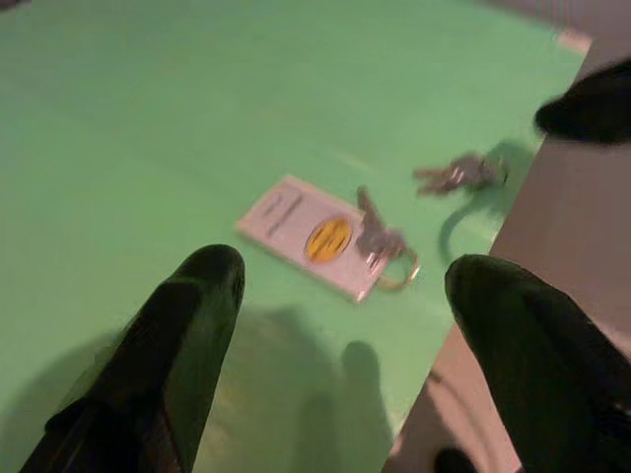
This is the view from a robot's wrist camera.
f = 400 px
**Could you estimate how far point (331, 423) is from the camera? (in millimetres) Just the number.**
168

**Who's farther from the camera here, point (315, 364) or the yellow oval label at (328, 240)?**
yellow oval label at (328, 240)

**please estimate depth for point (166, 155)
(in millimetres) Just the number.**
237

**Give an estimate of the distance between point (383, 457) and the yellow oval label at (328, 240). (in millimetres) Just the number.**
107

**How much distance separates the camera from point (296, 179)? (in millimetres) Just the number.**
245

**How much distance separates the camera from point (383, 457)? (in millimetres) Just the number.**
165

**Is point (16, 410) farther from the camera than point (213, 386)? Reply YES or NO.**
YES

